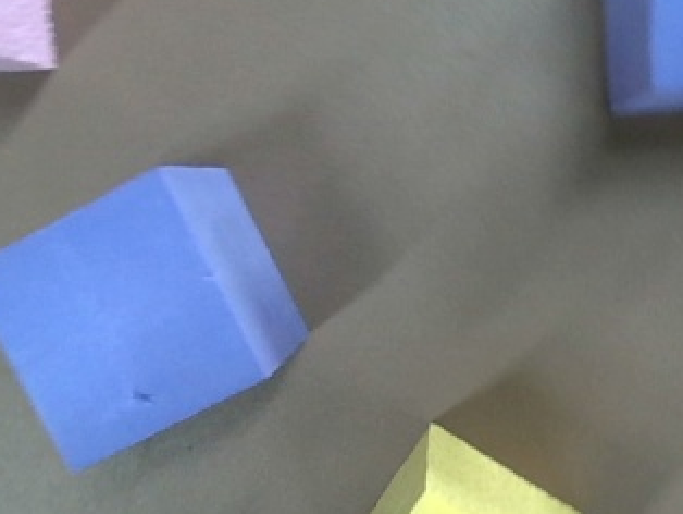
1. What's the camera's distance to pixel (333, 99)?
0.265 m
2. Find the distance between pixel (272, 502) and the camera.
0.279 m
3. What is the distance between pixel (386, 336) and pixel (272, 502), measured point to point?
0.067 m
4. Let me know the depth of pixel (475, 168).
0.261 m
5. need distance pixel (390, 499) to pixel (333, 99)
0.125 m
6. What's the distance to pixel (636, 118) from the camera position?
0.253 m
7. What is the distance between the camera and pixel (390, 499)?
0.256 m
8. Checking: how far is pixel (90, 68) from my camera right now?
0.274 m
